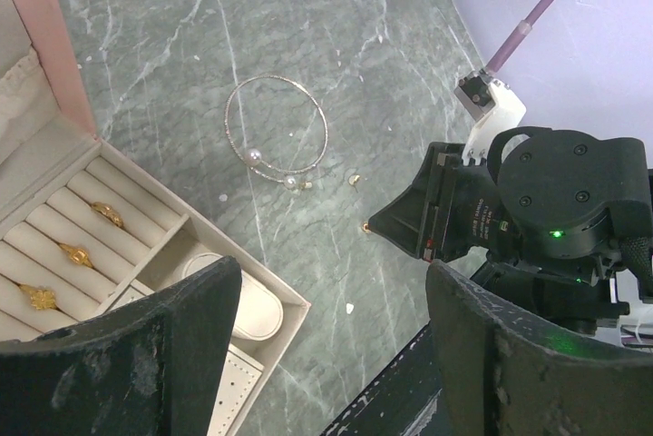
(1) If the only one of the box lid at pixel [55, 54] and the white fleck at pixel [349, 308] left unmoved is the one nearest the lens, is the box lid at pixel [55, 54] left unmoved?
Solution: yes
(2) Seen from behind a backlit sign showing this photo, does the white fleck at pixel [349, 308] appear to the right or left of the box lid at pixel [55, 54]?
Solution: left
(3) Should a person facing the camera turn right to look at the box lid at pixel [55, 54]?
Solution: yes
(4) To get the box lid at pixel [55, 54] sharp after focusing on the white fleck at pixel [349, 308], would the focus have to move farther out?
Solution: no
